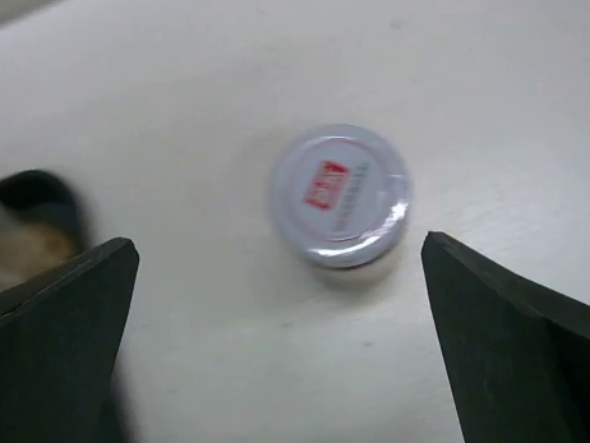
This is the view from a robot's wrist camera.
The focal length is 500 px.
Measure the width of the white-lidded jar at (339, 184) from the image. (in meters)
Best guess: 0.061 m.

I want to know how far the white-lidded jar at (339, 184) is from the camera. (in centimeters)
About 21.3 cm.

